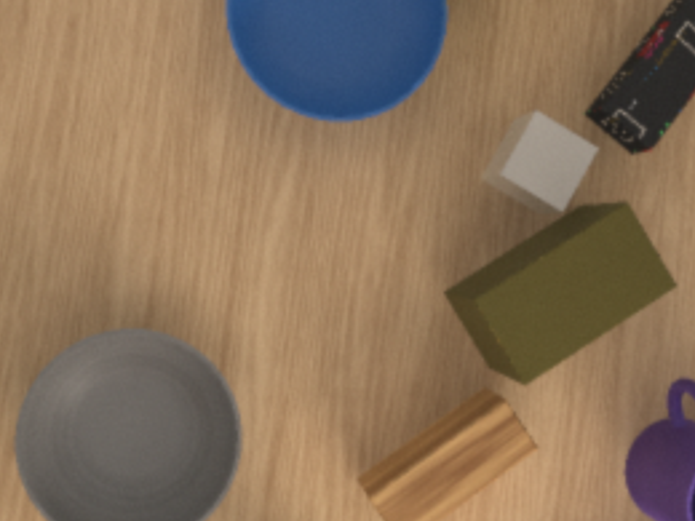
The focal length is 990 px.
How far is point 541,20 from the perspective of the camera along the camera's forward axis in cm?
69.5

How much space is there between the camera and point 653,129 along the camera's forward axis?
0.67 m

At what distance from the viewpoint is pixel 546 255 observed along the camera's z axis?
2.013ft

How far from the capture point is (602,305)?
0.62 metres

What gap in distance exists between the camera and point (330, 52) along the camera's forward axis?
67.2cm

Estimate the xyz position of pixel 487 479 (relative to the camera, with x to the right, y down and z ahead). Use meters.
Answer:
(0.090, 0.140, 0.643)

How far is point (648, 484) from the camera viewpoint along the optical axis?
26.49 inches

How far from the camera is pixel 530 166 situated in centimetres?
64.6

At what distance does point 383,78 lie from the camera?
2.197ft

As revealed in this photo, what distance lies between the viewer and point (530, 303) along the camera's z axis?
61.3cm

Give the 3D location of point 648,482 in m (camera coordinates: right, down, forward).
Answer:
(0.202, 0.148, 0.673)
